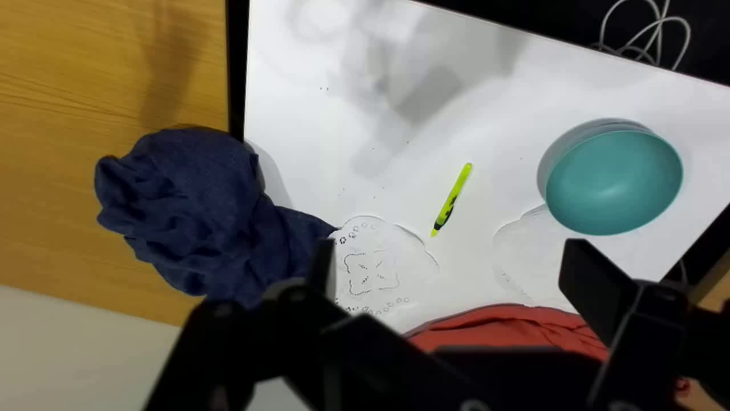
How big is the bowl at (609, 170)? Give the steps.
Actual span ≈ 17.1 cm
Opposite edges: (584, 124), (636, 227)
Span in pixels = sqrt((636 - 584)^2 + (227 - 124)^2) = 115 px
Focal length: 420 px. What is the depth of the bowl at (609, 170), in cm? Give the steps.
Depth = focal length * actual span / span in pixels = 420 * 17.1 / 115 = 62.5 cm
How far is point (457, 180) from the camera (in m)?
0.68
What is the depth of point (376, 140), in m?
0.66
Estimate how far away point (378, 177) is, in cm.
69.6
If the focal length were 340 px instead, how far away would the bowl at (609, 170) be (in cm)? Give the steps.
Depth = focal length * actual span / span in pixels = 340 * 17.1 / 115 = 50.6 cm
